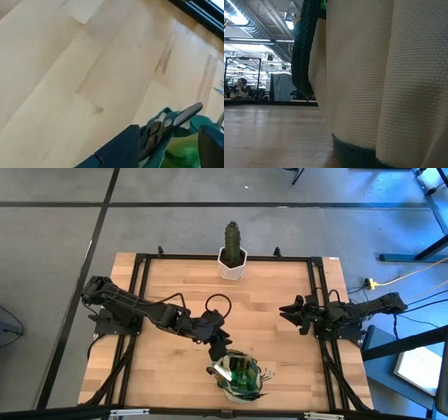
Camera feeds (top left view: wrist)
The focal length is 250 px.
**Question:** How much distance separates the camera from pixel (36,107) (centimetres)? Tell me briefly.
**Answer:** Pixel (36,107) has a depth from the camera of 33.4 centimetres.

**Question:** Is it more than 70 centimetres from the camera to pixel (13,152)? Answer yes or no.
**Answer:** no

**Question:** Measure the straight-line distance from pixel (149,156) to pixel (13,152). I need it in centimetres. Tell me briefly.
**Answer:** The Euclidean distance from pixel (149,156) to pixel (13,152) measures 17.2 centimetres.

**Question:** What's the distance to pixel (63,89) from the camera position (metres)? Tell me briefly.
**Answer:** The camera sees pixel (63,89) at a depth of 0.358 metres.

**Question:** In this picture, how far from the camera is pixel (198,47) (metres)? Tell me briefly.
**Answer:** In camera coordinates, pixel (198,47) has a depth of 0.504 metres.

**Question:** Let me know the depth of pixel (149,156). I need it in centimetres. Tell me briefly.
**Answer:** The estimated depth of pixel (149,156) from the camera is 21.6 centimetres.

